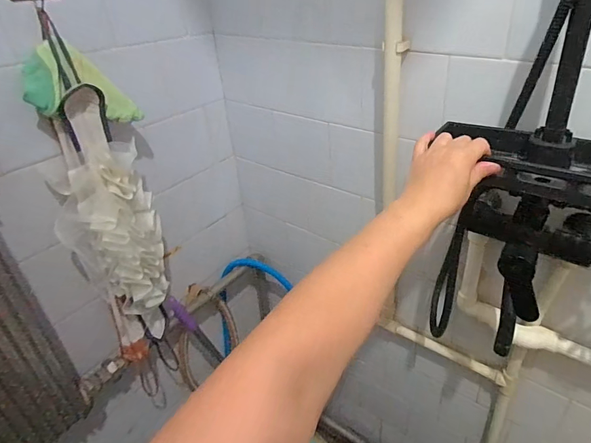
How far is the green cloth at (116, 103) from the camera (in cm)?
58.6
